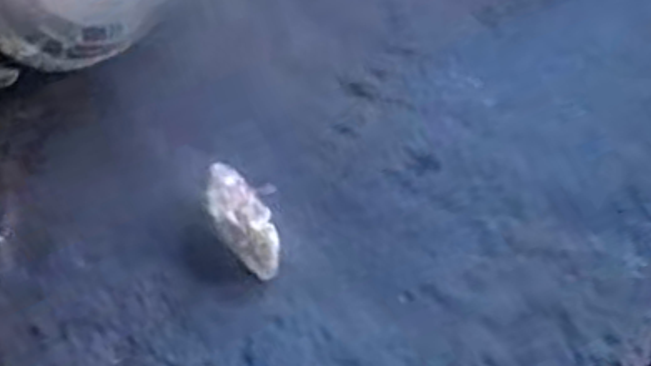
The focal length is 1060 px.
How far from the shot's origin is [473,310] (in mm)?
1019

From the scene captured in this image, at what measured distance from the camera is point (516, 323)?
3.220 feet

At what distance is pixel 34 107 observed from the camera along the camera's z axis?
1.071 meters

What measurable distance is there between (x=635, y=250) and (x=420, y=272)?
0.667 ft

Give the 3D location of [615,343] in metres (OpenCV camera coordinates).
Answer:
(0.258, 0.143, 0.945)

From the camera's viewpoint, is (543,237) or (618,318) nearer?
(618,318)

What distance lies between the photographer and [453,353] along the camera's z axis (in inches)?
38.20

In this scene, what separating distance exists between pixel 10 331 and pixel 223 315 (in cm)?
20.4

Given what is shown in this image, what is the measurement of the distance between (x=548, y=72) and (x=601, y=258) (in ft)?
1.004

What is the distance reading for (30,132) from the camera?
1.093 metres

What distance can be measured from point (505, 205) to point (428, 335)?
17.2 centimetres

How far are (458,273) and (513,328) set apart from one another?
72mm

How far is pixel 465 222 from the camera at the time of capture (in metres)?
1.069

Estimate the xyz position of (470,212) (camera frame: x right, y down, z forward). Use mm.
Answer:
(146, 29, 1075)

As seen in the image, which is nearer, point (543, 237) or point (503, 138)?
point (503, 138)

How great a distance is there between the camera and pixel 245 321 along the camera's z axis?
1.014m

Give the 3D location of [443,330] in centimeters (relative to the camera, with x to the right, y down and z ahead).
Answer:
(11.3, 14.0, 101.2)

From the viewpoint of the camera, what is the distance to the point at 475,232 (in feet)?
3.424

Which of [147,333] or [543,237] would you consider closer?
[147,333]

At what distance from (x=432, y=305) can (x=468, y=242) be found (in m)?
0.070

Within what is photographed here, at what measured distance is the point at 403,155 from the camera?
1.088 meters
